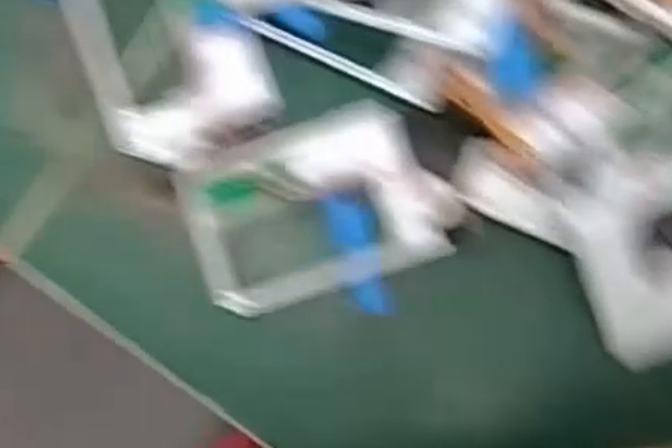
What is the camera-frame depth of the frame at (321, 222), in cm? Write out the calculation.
Edges: (205, 287), (452, 187)
Physical size across the line of sight ≈ 11.5 cm
Size in the image = √((452 − 205)² + (287 − 187)²) = 266 px
Focal length ≈ 920 px
Depth = focal length × physical size ÷ size in the image = 920 × 11.5 ÷ 266 = 39.8 cm
